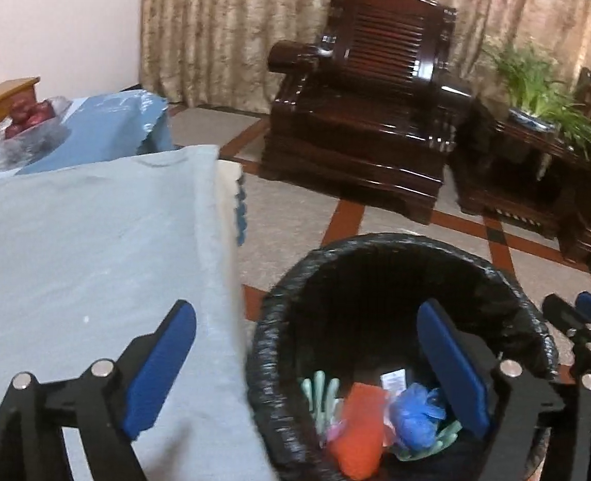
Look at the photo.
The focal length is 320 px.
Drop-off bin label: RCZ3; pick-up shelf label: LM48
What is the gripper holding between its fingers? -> Nothing
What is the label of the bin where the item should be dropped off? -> RCZ3
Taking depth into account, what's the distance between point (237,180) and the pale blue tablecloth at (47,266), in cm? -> approx. 37 centimeters
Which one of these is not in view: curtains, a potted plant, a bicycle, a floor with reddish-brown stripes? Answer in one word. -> Bicycle
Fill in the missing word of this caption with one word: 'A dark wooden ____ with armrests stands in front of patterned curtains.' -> Chair
